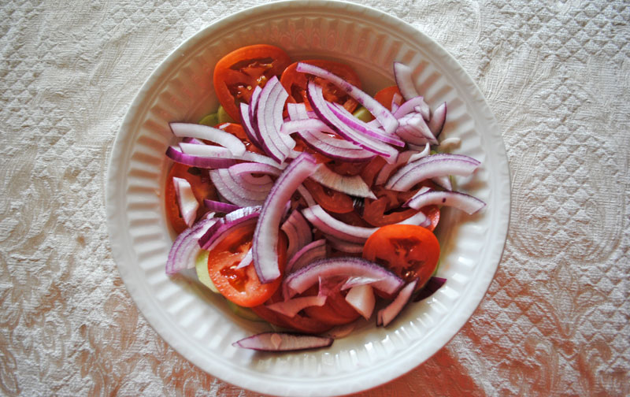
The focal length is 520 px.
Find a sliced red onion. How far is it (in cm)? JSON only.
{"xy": [275, 216], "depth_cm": 32.2}
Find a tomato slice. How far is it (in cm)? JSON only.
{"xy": [328, 87], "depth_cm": 35.6}
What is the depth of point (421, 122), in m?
0.33
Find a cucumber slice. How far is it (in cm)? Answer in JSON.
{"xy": [204, 271], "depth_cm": 33.1}
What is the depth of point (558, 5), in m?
0.41
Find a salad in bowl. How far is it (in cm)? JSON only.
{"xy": [311, 195], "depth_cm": 33.5}
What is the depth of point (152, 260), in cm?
33.4
